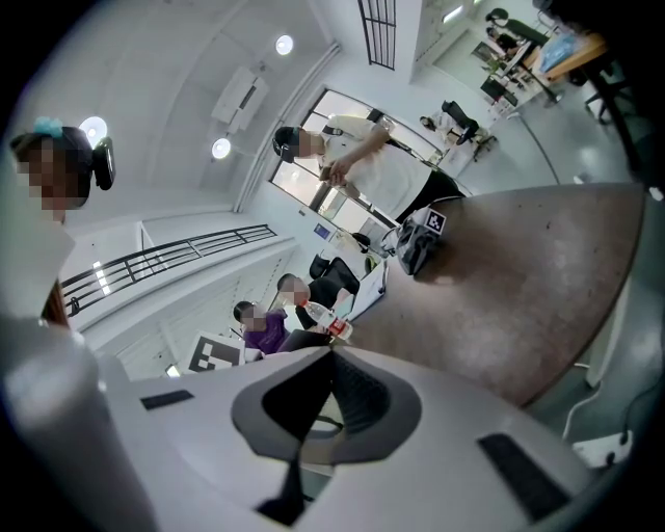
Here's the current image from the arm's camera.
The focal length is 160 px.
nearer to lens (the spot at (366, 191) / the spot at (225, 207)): spot at (366, 191)
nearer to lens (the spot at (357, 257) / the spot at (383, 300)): spot at (383, 300)
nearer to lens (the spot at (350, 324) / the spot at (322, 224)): spot at (350, 324)
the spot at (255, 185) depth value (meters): 4.18
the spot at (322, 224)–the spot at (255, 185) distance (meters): 2.51
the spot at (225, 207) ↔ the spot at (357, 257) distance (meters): 4.18
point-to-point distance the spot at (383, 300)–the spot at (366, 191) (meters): 0.62
